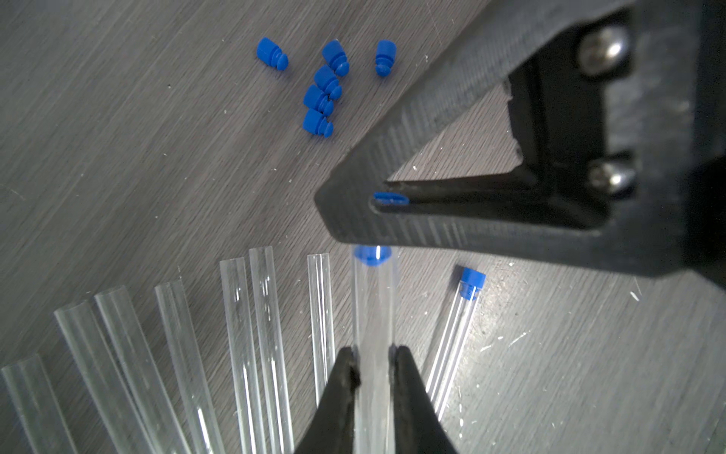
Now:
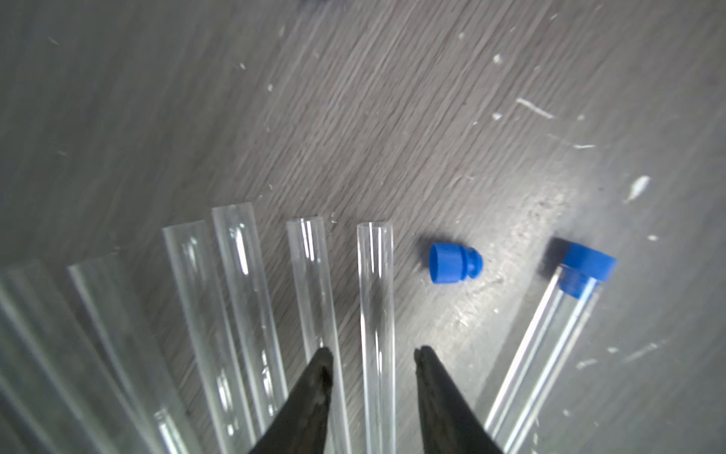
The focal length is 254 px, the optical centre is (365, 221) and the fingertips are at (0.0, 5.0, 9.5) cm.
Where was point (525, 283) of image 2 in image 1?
[442, 293]
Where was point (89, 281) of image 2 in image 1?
[164, 297]
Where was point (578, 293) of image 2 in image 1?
[468, 296]
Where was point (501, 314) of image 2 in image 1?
[429, 315]
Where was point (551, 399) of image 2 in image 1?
[467, 376]
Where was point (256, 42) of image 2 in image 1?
[284, 157]
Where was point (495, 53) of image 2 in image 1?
[413, 164]
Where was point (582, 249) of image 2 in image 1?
[469, 270]
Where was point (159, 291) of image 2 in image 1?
[204, 307]
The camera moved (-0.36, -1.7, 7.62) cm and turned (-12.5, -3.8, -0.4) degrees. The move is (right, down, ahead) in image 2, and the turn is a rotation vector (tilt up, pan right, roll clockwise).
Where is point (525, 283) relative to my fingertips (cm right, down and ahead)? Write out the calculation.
Same point in image 1: (442, 293)
Lens distortion: small
Without the rotation = (442, 293) rotated by (12.5, 3.8, 0.4) degrees = (457, 237)
Parallax in x = 457 - 525 = -68 px
Pixels from centre = 457 - 365 = 92 px
Depth = (focal length * move right - pixels from centre * move ahead) / parallax = (254 * (-0.36) - 92 * 7.62) / (-68) = (-91.44 - 701.04) / (-68) = -792.48 / (-68) = 11.7 cm
Right of the camera = (x - centre x) * depth / focal length = (525 - 365) * 11.7 / 254 = 7.4 cm
Down from the camera = (y - centre y) * depth / focal length = (283 - 221) * 11.7 / 254 = 2.9 cm
Offset = (right, down, depth) - fingertips = (7.4, 2.9, 11.7) - (0.0, 5.0, 9.5) = (7.4, -2.1, 2.2) cm
Between the fingers? no
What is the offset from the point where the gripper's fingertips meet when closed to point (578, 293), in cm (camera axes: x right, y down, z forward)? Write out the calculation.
Same point in image 1: (468, 296)
Lens distortion: small
Without the rotation = (468, 296) rotated by (12.5, 3.8, 0.4) degrees = (483, 241)
Parallax in x = 483 - 578 = -95 px
Pixels from centre = 483 - 365 = 118 px
Depth = (focal length * move right - pixels from centre * move ahead) / parallax = (254 * (-0.36) - 118 * 7.62) / (-95) = (-91.44 - 899.16) / (-95) = -990.6 / (-95) = 10.4 cm
Right of the camera ~ 8.7 cm
Down from the camera ~ 2.7 cm
Offset = (right, down, depth) - fingertips = (8.7, 2.7, 10.4) - (0.0, 5.0, 9.5) = (8.7, -2.3, 0.9) cm
Between the fingers? no
